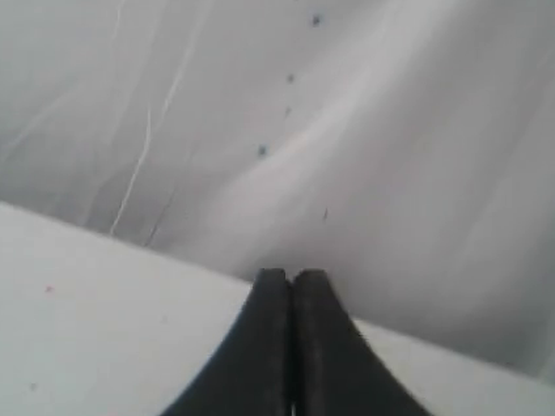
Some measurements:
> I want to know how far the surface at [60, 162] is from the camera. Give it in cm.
76.5 centimeters
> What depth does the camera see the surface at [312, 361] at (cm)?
8.7 centimeters
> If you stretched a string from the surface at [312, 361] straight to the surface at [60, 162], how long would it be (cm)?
73.0 centimeters
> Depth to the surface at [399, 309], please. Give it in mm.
909 millimeters
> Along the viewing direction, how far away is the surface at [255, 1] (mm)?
718 millimeters
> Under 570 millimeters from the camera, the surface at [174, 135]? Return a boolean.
false
